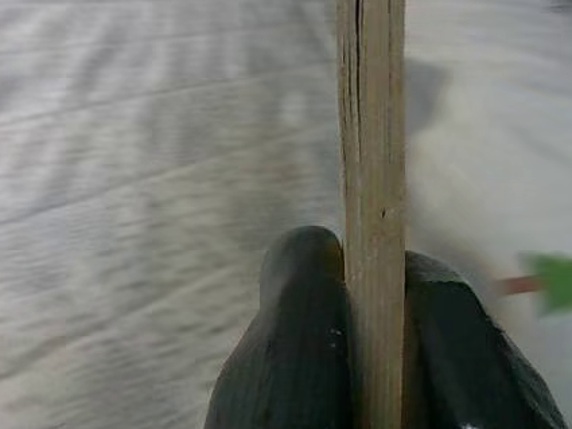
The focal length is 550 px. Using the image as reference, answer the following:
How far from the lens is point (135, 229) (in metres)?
0.378

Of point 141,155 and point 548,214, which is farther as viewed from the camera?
point 141,155

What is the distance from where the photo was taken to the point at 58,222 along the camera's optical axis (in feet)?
1.198

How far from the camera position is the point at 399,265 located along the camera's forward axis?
69 millimetres

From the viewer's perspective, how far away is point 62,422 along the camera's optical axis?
268 millimetres

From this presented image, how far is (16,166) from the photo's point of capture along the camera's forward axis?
396 millimetres

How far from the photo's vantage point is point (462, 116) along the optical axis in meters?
0.389

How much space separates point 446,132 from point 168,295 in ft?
0.731

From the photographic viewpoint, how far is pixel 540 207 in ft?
1.019

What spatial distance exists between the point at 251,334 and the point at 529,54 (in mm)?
429

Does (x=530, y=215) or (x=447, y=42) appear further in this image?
(x=447, y=42)

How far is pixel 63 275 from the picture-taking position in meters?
0.334

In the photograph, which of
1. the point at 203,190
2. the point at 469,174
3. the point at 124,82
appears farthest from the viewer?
the point at 124,82

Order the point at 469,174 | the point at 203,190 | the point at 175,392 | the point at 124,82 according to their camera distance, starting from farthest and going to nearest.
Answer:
1. the point at 124,82
2. the point at 203,190
3. the point at 469,174
4. the point at 175,392

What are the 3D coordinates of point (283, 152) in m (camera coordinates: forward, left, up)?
(0.500, 0.002, 0.056)

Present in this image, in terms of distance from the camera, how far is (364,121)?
2.82 inches

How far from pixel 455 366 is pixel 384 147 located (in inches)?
1.13

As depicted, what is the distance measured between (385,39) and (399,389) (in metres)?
0.045

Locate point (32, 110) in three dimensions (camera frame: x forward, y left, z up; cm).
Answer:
(45.0, 20.0, 8.2)

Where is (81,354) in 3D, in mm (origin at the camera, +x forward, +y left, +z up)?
(298, 109, -75)

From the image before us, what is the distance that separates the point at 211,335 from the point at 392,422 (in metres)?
0.271

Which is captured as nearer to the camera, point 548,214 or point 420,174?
point 548,214

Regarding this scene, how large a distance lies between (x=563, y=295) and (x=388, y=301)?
245mm
